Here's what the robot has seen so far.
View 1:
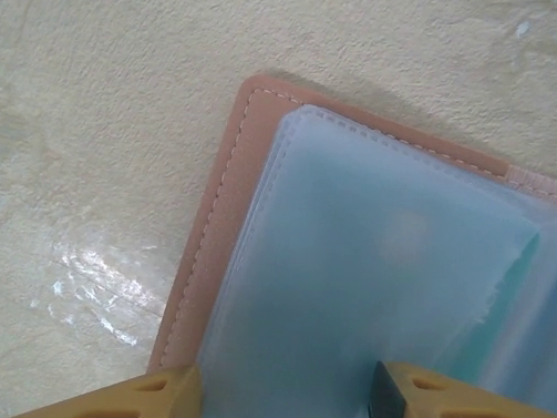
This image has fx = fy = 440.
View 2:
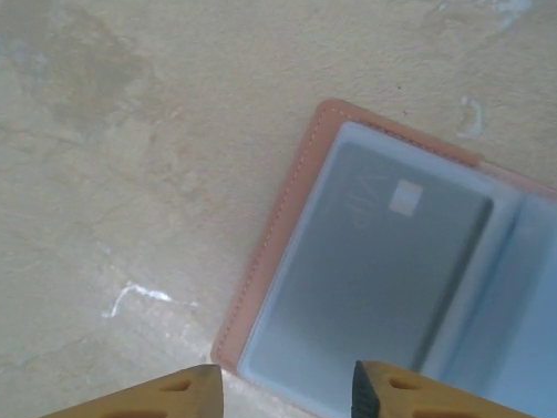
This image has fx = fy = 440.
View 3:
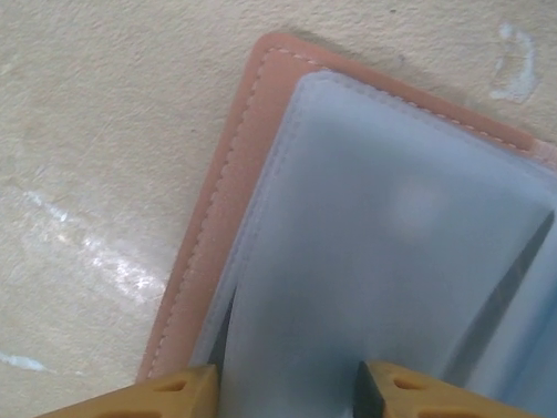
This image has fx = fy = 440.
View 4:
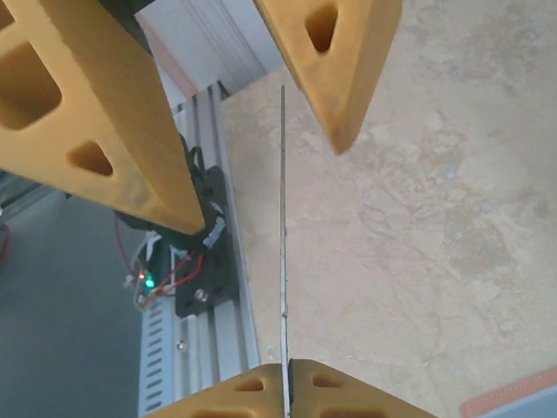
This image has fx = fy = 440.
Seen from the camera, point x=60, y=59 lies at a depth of 0.063 m.
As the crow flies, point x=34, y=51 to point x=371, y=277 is 0.326 m.
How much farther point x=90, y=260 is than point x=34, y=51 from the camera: 0.526 m.
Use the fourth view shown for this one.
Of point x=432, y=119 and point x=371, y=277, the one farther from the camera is point x=432, y=119.
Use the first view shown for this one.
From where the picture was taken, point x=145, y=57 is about 0.100 m away.
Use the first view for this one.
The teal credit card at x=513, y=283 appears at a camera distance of 0.092 m.
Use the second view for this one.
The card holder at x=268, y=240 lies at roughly 0.158 m from the camera.
